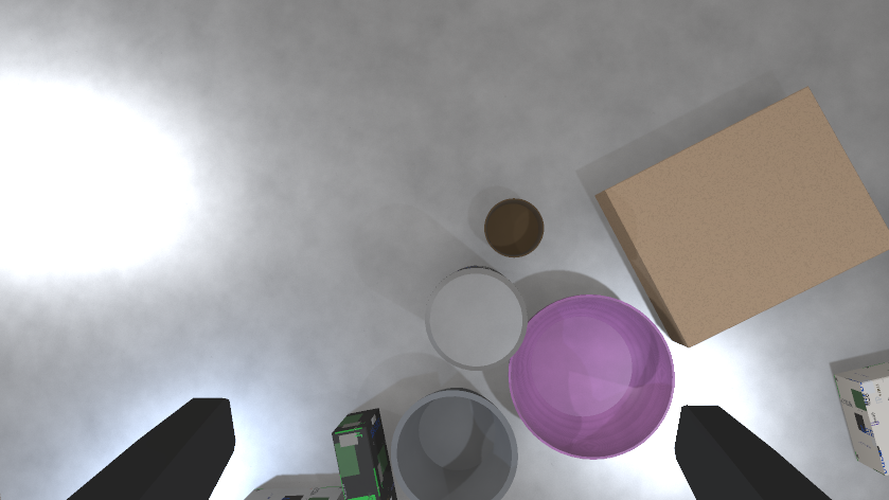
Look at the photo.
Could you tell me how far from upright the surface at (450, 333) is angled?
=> 90°.
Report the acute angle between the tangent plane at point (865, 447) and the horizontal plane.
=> 90°.
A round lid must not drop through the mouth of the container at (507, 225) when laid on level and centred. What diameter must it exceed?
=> 5.0 centimeters.
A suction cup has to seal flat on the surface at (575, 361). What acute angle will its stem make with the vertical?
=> 0°.
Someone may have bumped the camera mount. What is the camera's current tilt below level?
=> 86°.
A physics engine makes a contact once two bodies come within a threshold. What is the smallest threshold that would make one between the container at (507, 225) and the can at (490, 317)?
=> 1.4 centimeters.
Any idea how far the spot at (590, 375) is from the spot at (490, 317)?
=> 15.6 centimeters.
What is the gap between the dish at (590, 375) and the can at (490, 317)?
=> 0.4 centimeters.
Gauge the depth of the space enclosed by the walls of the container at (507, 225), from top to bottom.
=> 1.9 centimeters.
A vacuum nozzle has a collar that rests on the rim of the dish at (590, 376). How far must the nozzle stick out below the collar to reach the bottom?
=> 4.0 centimeters.
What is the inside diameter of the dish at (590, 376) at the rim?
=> 13.3 centimeters.
